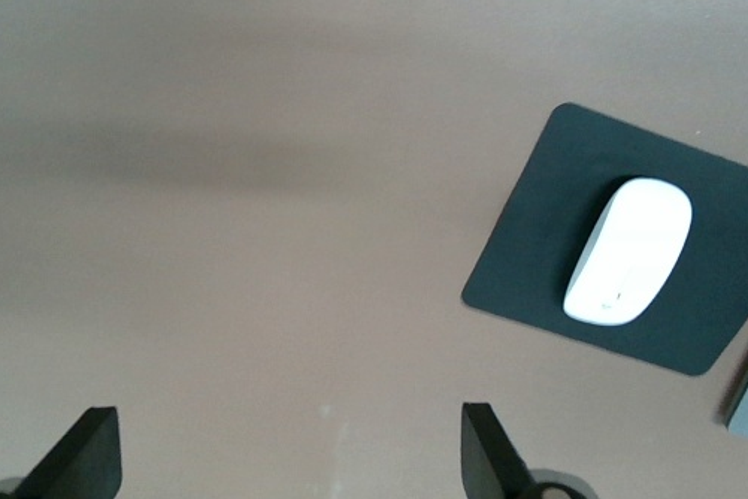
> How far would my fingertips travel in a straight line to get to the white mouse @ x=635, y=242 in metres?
0.30 meters in a straight line.
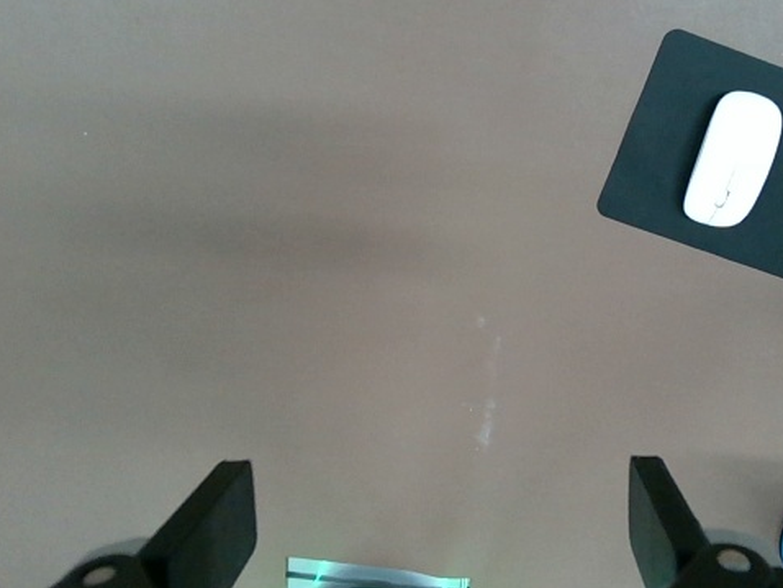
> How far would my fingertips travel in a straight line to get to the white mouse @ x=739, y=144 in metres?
0.42 meters in a straight line.
